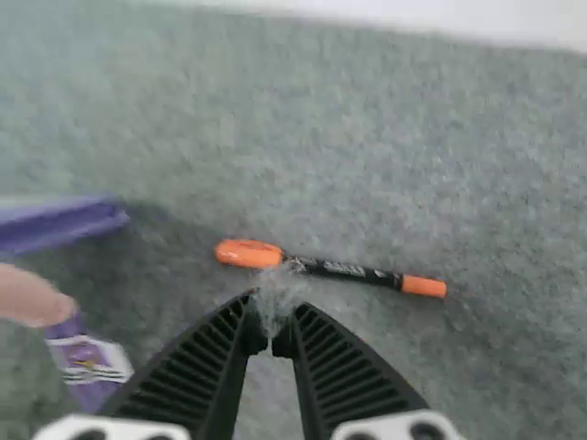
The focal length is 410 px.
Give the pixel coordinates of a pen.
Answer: (344,269)
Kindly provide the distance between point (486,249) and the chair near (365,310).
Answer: Not visible
